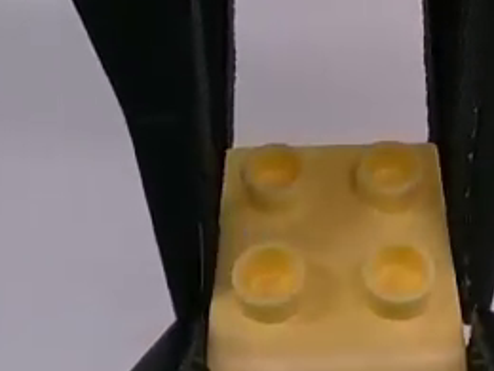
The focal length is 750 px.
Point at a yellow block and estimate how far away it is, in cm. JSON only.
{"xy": [337, 343], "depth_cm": 8.9}
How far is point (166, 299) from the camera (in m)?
0.34
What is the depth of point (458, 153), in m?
0.10
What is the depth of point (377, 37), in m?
0.46
